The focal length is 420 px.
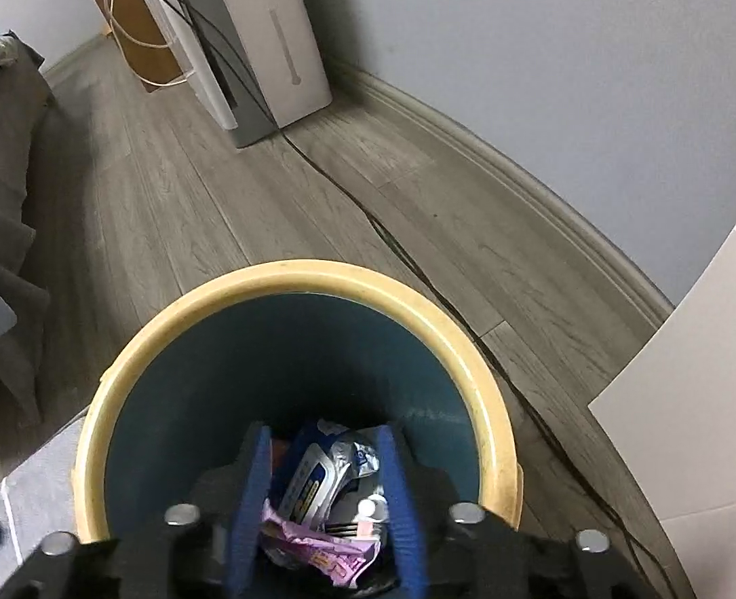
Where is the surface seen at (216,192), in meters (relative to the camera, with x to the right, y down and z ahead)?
(-0.283, -0.209, 0.741)

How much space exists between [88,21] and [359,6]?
8.418 ft

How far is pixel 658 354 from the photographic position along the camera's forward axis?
0.28 metres

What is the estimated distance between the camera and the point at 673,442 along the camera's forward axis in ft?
0.96

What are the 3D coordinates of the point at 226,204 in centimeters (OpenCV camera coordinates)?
(-25.4, -17.8, 71.6)

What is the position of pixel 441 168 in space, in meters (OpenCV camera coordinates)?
(0.127, -0.221, 0.674)

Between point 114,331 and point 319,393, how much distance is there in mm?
439

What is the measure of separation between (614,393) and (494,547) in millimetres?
379

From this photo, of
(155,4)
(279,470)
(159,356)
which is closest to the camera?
(159,356)

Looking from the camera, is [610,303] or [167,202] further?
[167,202]

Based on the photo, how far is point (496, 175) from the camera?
0.59 meters

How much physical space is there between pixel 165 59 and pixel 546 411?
4.569 ft

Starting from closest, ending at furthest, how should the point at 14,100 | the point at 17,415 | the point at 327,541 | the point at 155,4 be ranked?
the point at 327,541 → the point at 17,415 → the point at 155,4 → the point at 14,100

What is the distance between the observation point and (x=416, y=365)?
0.851 ft

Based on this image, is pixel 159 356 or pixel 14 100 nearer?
pixel 159 356

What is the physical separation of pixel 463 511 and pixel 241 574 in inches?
1.83

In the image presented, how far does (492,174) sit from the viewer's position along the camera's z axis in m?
0.60

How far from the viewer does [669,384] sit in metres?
0.28

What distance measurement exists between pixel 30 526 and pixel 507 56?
684 millimetres

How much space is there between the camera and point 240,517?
0.244ft

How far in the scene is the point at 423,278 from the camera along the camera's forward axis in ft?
1.85

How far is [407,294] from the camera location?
9.25 inches

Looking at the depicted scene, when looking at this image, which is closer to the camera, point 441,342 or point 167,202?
point 441,342
